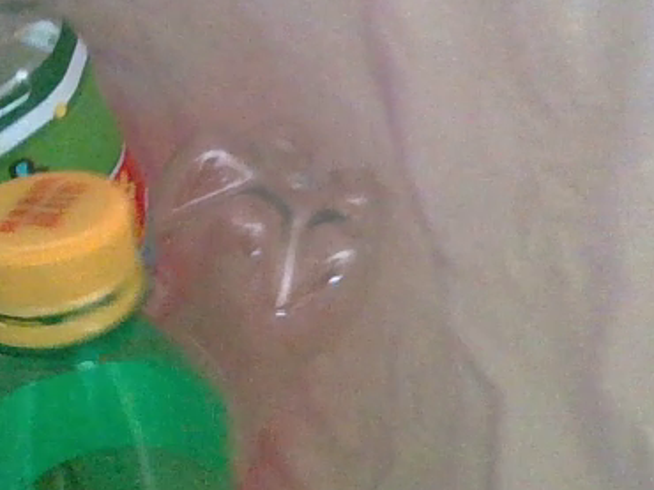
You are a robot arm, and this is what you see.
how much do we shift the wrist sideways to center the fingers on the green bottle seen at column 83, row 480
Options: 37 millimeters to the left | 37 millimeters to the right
37 millimeters to the left
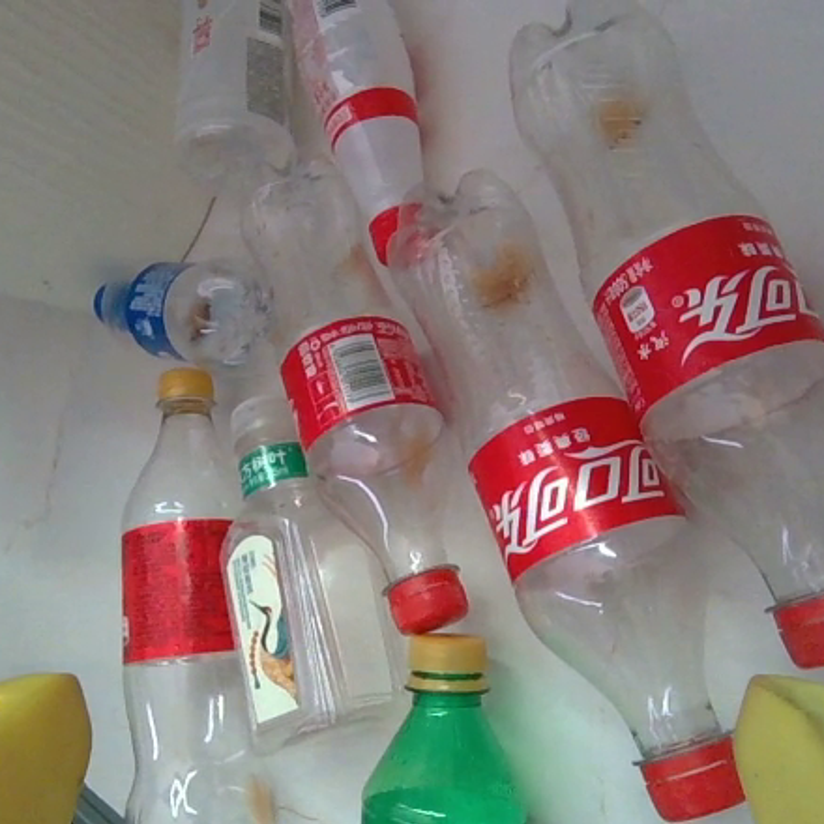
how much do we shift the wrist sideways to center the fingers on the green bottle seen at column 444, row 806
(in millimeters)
12 millimeters to the right
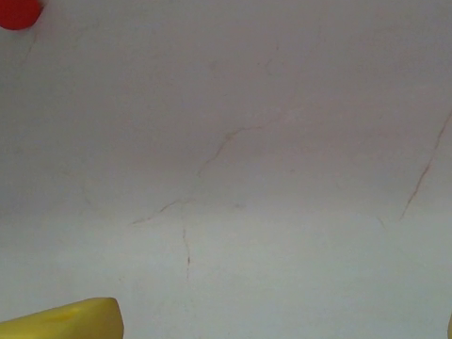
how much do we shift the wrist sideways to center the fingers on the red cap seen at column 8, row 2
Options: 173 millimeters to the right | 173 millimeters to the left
173 millimeters to the left
